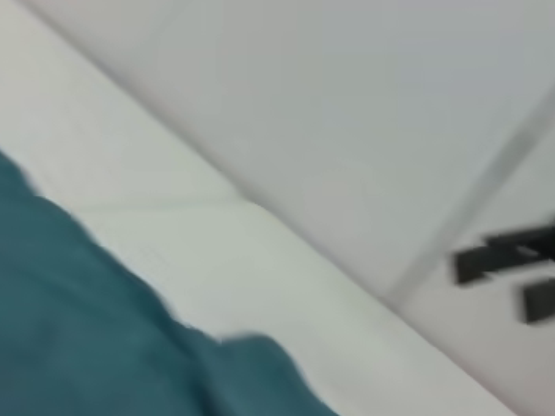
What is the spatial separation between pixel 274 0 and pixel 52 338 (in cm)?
49.7

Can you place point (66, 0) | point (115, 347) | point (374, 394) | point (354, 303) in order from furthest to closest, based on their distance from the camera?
point (66, 0) → point (354, 303) → point (374, 394) → point (115, 347)

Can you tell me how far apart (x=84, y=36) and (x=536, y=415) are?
57.7 centimetres

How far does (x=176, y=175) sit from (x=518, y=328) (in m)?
0.323

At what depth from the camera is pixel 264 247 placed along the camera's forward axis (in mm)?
832

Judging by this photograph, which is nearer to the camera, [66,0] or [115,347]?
[115,347]

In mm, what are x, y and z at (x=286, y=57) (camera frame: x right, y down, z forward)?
(9, -144, 911)

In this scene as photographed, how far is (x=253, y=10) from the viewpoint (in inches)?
36.26

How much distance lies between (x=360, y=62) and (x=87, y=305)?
1.370ft

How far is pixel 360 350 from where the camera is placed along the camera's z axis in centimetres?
75.7

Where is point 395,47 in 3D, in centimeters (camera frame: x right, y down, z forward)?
(10.6, -14.5, 86.8)

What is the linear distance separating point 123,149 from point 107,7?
226mm

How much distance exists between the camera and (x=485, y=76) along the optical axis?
83.9 cm

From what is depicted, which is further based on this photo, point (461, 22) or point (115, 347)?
point (461, 22)

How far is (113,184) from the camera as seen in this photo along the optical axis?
29.70 inches

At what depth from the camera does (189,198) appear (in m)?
0.825

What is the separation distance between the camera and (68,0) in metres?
1.007

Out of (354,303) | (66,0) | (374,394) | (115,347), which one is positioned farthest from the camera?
(66,0)

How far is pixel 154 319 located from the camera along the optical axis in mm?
594

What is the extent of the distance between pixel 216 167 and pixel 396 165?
183 millimetres

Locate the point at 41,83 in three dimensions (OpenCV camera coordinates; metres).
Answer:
(-0.214, -0.113, 0.858)

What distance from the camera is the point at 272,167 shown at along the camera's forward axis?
92.3cm

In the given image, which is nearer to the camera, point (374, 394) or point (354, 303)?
point (374, 394)
